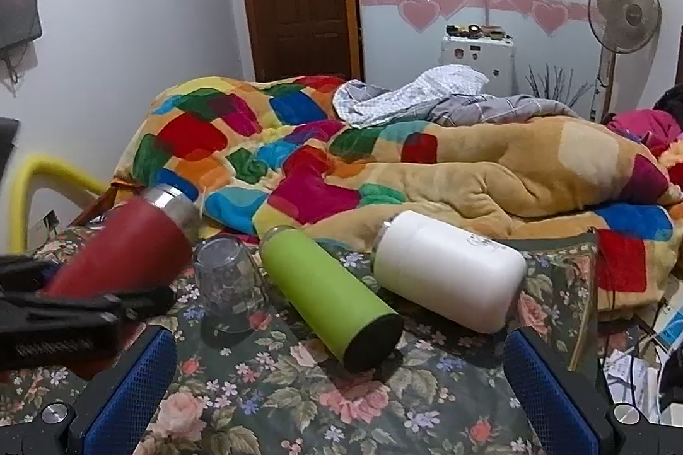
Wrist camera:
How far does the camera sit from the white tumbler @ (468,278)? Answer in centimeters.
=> 31.8cm.
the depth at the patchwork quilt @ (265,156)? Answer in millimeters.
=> 943mm.
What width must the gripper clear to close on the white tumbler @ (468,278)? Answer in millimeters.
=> 79mm.
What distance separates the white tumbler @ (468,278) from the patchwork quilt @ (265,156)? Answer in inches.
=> 28.3in.
